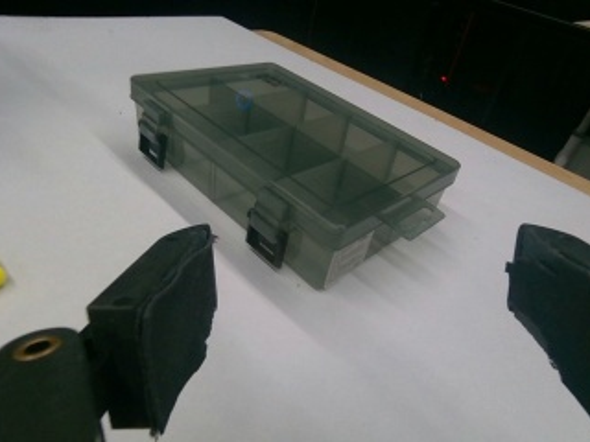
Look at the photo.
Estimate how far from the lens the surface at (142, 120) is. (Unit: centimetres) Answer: Depth: 27.4cm.
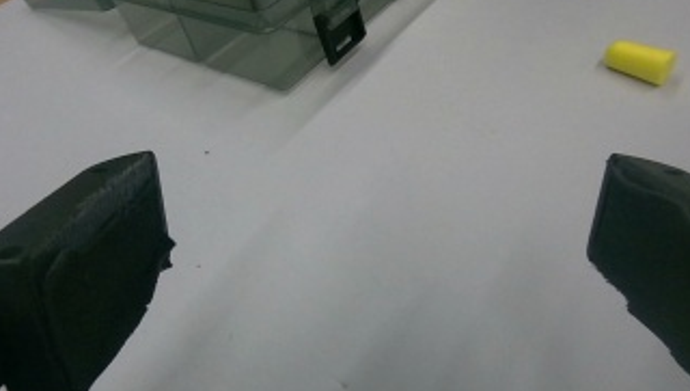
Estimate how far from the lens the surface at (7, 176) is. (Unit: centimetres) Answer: Depth: 21.6cm.
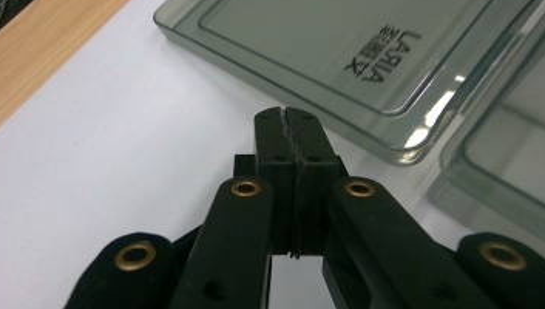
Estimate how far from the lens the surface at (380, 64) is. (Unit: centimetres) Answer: Depth: 12.6cm.
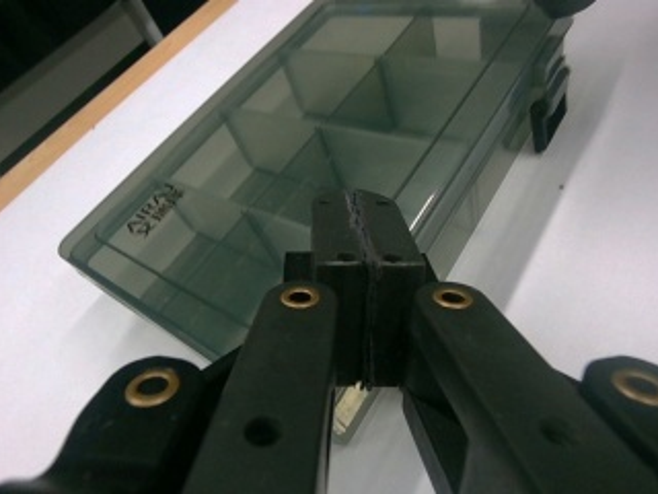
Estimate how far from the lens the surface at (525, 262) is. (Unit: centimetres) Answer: Depth: 16.4cm.
